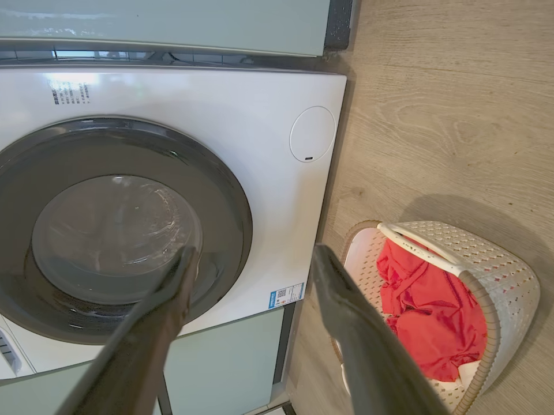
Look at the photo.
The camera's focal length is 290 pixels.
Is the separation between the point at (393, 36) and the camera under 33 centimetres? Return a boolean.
False

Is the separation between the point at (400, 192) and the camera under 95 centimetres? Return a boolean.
True

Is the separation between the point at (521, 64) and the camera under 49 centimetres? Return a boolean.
True

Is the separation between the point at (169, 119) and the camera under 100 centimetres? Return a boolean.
True

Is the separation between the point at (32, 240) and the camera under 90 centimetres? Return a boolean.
True

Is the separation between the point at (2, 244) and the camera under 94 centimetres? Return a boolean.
True

